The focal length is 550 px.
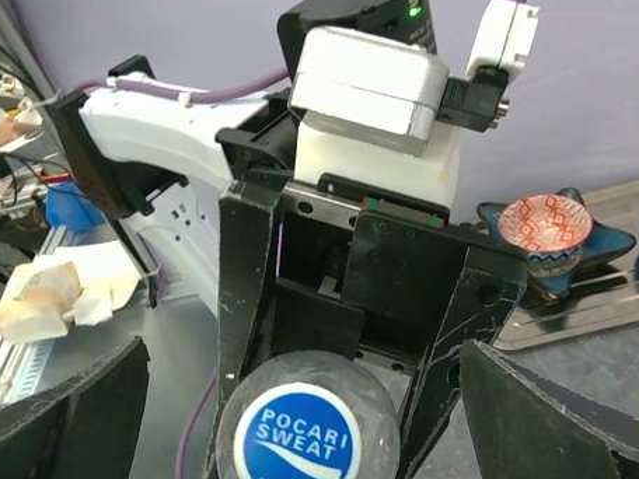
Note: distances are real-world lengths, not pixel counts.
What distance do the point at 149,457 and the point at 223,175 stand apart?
0.476 metres

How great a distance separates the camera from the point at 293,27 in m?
0.253

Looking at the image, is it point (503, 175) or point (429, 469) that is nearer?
point (429, 469)

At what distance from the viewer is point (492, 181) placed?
2.786ft

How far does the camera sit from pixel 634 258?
74.0 centimetres

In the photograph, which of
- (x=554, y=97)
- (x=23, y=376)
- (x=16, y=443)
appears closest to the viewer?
(x=16, y=443)

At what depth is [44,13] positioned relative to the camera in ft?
2.200

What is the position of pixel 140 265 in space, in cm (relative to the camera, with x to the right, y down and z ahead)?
(-29.2, 4.3, 88.8)

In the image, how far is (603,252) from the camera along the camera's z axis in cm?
71.5

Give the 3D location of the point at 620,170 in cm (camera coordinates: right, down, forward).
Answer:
(45.7, -10.5, 84.3)

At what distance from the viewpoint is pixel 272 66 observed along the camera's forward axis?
721 millimetres

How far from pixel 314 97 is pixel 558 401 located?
0.105 metres

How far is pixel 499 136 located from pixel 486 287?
2.191 feet

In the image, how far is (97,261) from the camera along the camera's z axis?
969 mm

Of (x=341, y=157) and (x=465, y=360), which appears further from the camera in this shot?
(x=341, y=157)

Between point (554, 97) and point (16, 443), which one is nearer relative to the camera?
point (16, 443)

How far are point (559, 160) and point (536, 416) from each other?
81.0 centimetres

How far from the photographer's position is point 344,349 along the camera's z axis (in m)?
0.238

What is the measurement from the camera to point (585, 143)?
81.2 centimetres

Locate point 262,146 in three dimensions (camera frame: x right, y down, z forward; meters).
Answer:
(-0.033, -0.053, 0.319)

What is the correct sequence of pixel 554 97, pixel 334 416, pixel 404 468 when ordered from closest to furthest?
1. pixel 334 416
2. pixel 404 468
3. pixel 554 97

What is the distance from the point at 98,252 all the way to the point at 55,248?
17.1cm

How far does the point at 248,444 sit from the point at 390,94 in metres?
0.100
